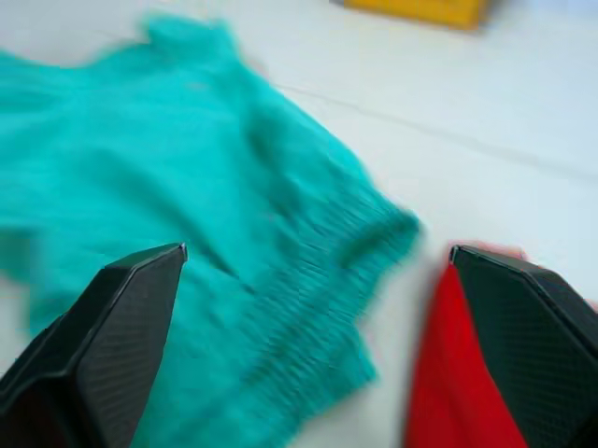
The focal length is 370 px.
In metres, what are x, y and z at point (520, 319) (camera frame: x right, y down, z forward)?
(0.043, 0.019, 0.070)

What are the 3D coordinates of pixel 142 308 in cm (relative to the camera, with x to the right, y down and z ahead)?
(-3.2, 1.8, 7.4)

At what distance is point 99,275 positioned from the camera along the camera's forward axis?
0.240 feet

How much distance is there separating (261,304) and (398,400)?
0.221ft

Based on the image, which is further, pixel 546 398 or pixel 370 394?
pixel 370 394

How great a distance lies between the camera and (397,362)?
0.156m

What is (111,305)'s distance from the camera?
0.063 meters

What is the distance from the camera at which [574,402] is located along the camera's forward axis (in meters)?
0.059

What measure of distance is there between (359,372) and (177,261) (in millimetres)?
94

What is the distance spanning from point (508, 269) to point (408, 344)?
9.7 cm

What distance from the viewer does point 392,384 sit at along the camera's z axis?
0.150 meters

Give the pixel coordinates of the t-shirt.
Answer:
(458, 364)

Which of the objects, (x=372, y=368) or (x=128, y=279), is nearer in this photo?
(x=128, y=279)

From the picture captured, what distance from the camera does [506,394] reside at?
75 mm

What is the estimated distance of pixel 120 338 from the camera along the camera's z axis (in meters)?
0.065

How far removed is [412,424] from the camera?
0.140 meters

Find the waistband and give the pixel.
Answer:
[327, 279]
